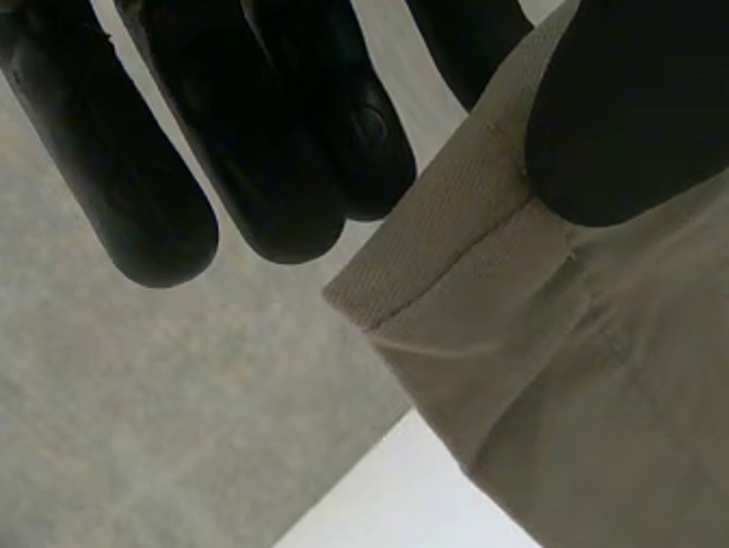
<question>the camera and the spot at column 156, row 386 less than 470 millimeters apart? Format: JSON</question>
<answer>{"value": false}</answer>
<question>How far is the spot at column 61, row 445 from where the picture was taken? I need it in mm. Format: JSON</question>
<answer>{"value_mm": 756}</answer>
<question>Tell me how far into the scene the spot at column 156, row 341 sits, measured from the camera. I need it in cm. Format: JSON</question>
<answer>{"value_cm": 76.5}</answer>
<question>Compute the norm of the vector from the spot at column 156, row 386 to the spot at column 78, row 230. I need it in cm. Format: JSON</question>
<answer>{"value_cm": 15.5}</answer>
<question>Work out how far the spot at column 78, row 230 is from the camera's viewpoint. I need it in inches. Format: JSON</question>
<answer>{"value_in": 29.0}</answer>
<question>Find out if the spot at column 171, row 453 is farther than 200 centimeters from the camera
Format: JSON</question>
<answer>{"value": false}</answer>
